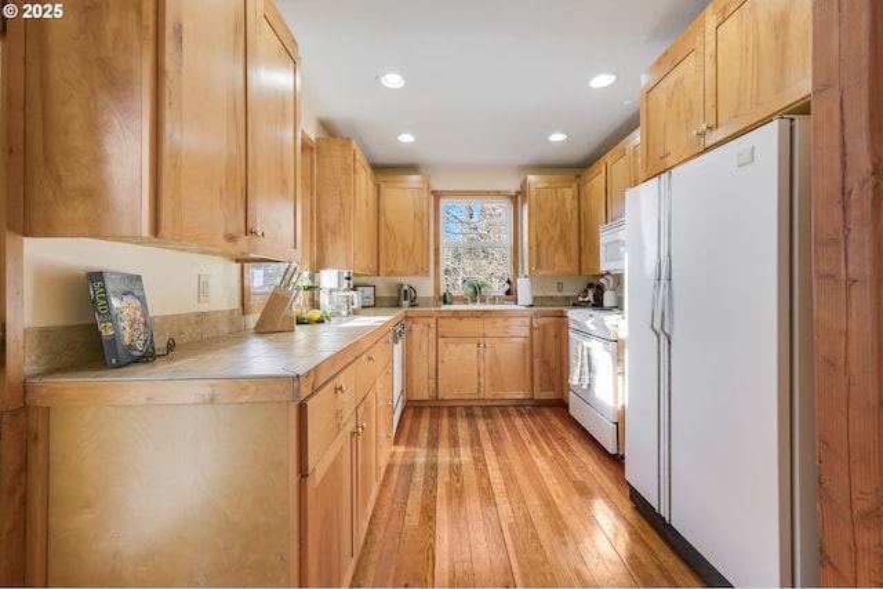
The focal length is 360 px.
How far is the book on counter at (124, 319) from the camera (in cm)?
96.7
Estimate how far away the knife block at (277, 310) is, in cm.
170.1
